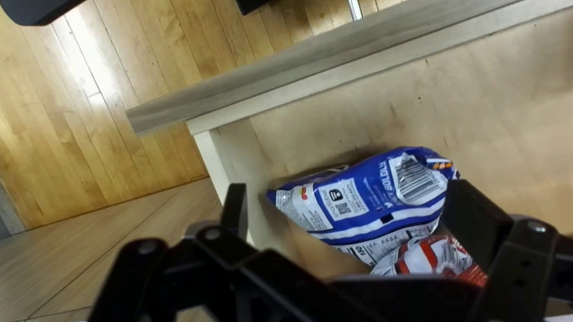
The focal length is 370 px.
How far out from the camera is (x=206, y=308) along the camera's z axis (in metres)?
0.116

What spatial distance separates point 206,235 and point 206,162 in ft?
0.543

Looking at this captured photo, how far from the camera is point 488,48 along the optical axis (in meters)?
0.291

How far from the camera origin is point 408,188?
26.6cm

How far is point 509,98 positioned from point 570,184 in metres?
0.088

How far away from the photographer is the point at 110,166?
1221 millimetres

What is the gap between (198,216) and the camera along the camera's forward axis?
769 mm

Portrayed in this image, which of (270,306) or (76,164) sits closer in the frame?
(270,306)

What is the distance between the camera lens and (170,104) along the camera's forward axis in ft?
0.783

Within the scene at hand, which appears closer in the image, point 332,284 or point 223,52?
point 332,284

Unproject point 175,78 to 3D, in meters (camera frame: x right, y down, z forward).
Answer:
(-0.327, -0.245, 1.086)

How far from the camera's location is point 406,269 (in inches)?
10.51

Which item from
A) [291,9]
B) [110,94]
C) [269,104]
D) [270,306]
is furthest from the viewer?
[110,94]

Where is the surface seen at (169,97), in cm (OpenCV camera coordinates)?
(-7.6, -4.1, 23.7)

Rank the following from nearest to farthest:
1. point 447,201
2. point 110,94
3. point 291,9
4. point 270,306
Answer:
point 270,306 < point 447,201 < point 291,9 < point 110,94

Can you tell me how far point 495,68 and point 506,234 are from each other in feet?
0.707

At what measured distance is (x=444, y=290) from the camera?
0.095 metres

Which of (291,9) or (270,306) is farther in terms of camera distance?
(291,9)

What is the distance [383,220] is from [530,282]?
19.3cm

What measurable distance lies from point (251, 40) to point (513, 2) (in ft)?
2.949

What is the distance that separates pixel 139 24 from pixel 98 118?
338 millimetres

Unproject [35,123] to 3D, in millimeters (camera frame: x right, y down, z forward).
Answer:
(-864, -129, 1252)

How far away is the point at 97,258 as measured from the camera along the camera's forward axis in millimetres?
739
